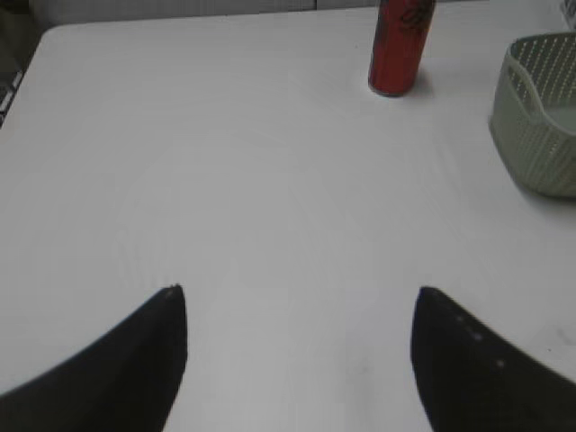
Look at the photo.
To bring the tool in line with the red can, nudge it right.
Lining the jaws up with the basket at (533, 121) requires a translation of 0.208 meters to the right and 0.003 meters up.
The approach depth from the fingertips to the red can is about 0.388 meters.
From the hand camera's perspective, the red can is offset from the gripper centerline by 0.089 meters up.
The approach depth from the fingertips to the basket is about 0.290 meters.
